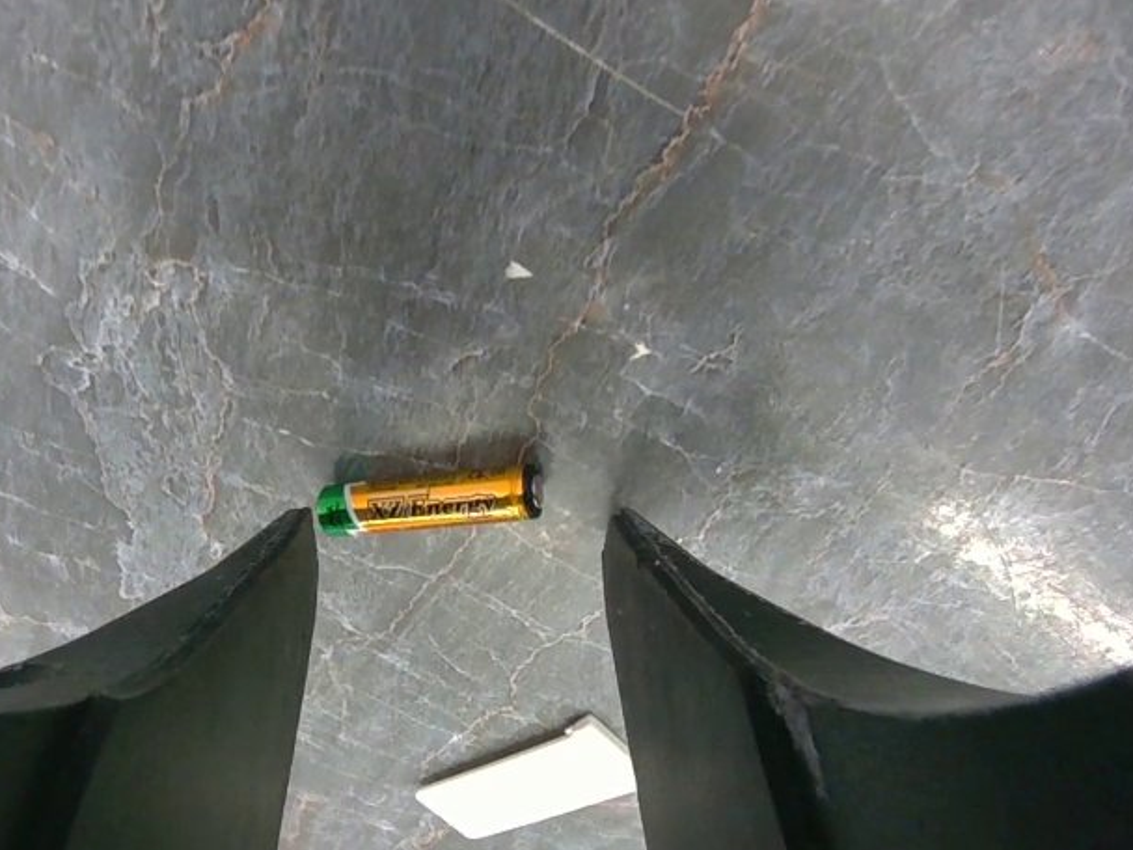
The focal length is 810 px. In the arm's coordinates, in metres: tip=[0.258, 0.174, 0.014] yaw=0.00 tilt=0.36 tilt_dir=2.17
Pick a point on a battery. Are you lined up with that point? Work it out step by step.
Battery: at (429, 498)
Where the gripper would land: (462, 521)
Offset right in the picture: about -0.007 m
Offset up in the picture: about 0.003 m
Picture right, in the arm's axes = (cos(yaw), sin(yaw)) = (cos(0.00), sin(0.00)) = (1.000, 0.000)
Picture up, in the arm's axes = (-sin(yaw), cos(yaw)) = (0.000, 1.000)
Move = offset right * picture right + offset up * picture up = -0.007 * (1.000, 0.000) + 0.003 * (0.000, 1.000) = (-0.007, 0.003) m
New position = tip + move = (0.258, 0.174) + (-0.007, 0.003) = (0.251, 0.177) m
Distance to move = sqrt((-0.007)^2 + 0.003^2) = 0.008 m
Lined up (within 0.02 m)? 0.008 < 0.02, so yes
